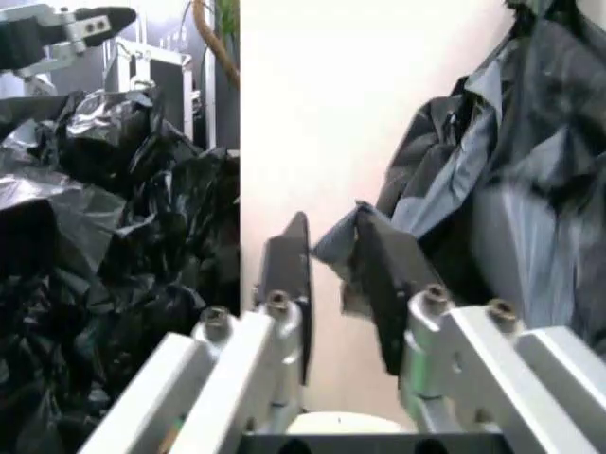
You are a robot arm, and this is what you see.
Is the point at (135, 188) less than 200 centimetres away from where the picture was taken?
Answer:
yes
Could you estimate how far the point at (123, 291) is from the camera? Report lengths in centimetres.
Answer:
66.5 centimetres
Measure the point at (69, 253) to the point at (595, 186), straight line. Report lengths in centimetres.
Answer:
84.3 centimetres
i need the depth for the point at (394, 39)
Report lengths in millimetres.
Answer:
485 millimetres
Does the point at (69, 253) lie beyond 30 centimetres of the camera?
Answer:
yes
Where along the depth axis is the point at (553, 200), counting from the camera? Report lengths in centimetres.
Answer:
30.1 centimetres
